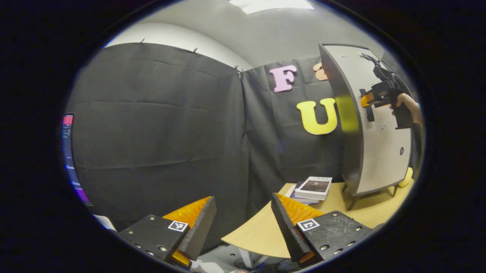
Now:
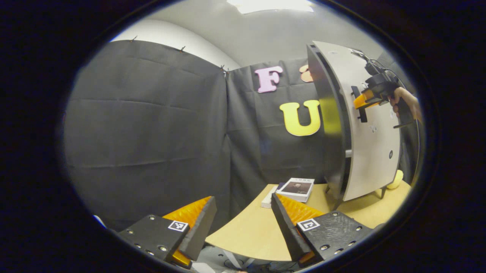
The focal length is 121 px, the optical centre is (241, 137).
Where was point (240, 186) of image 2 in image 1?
[258, 185]
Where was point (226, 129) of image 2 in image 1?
[244, 129]
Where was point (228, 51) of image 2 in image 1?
[239, 52]
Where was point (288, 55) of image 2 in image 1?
[301, 54]
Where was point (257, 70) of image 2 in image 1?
[272, 70]
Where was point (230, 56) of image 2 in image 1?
[242, 57]
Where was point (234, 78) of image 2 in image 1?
[249, 78]
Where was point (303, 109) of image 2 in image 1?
[319, 107]
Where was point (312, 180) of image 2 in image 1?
[330, 179]
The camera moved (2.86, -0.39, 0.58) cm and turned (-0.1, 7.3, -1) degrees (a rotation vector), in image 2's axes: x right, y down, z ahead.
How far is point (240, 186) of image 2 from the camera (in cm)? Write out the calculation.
Match in image 1: (258, 185)
Lens distortion: too large to triangulate
Depth ~ 124.1 cm
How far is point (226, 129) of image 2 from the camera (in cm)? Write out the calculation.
Match in image 1: (244, 129)
Lens distortion: small
Corrected for the turn = (244, 129) rotated by (0.1, -7.3, 1) degrees = (229, 129)
Parallax in x = 229 - 226 = 3 px, too small to triangulate
Depth ~ 128.9 cm
